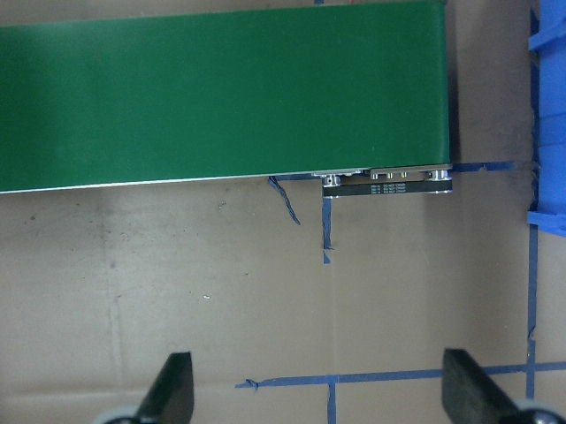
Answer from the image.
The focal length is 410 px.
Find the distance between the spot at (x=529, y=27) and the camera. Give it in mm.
The spot at (x=529, y=27) sits about 451 millimetres away.
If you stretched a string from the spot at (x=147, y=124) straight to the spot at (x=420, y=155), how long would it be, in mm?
Best guess: 260 millimetres.
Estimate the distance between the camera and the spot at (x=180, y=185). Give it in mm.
The spot at (x=180, y=185) sits about 461 millimetres away.
